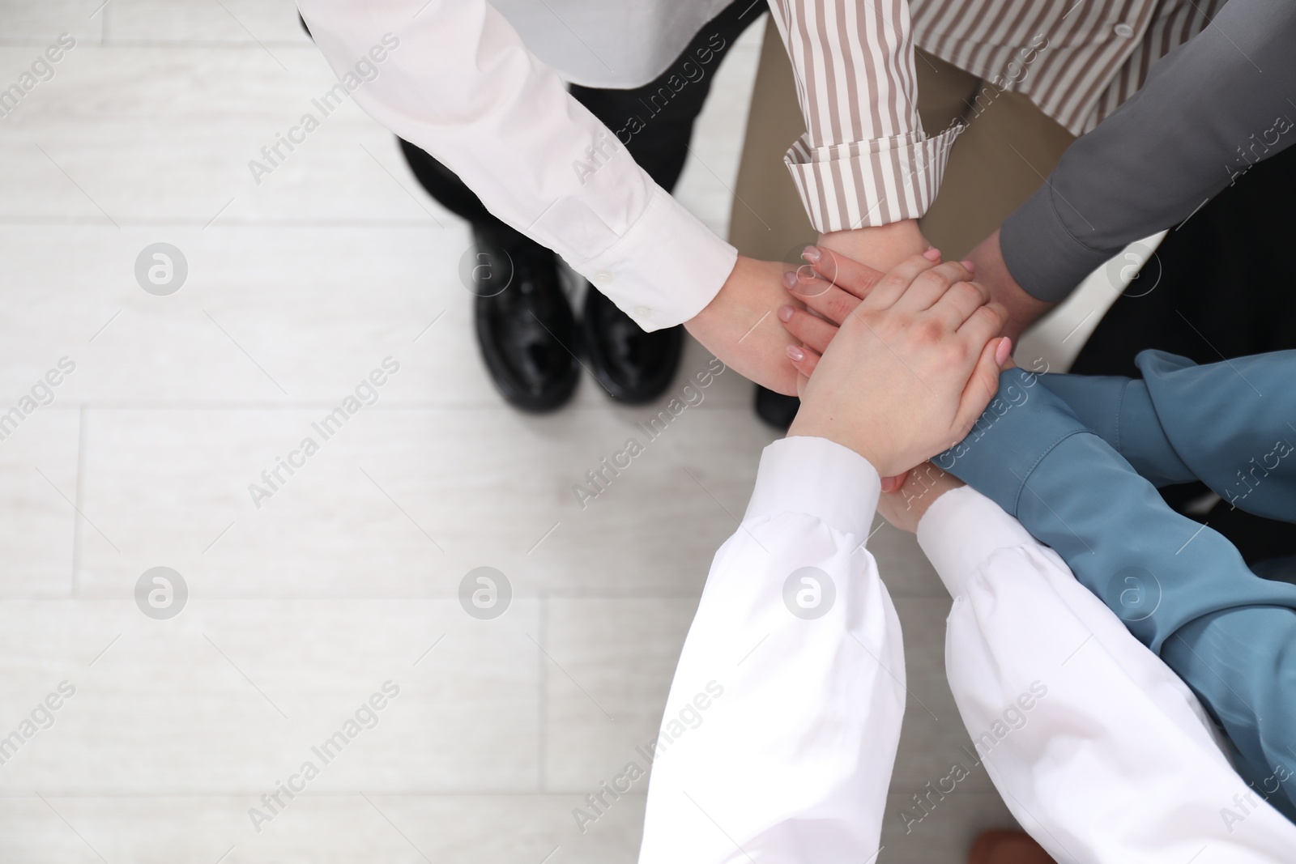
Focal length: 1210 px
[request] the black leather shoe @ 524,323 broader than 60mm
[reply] yes
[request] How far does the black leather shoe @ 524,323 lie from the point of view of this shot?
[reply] ~1.38m
